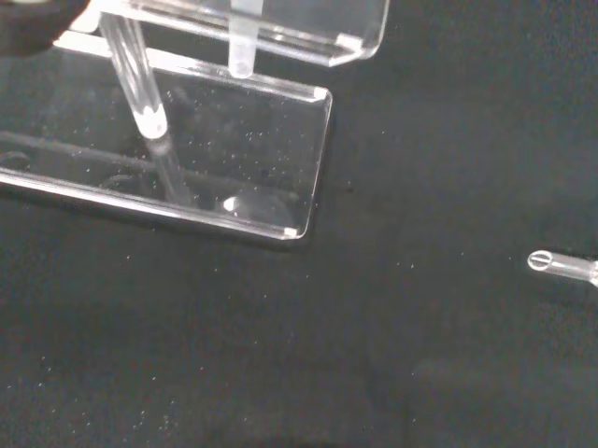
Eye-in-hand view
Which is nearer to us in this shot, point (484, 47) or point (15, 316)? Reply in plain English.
Point (15, 316) is nearer the lens.
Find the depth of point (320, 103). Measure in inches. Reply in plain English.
That's 13.9 inches.
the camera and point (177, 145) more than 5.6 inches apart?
Yes
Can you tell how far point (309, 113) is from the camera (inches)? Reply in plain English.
Its depth is about 13.8 inches.
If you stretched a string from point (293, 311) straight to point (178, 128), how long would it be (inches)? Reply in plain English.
About 5.0 inches.
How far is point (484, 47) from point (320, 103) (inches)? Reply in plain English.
They're about 4.7 inches apart.
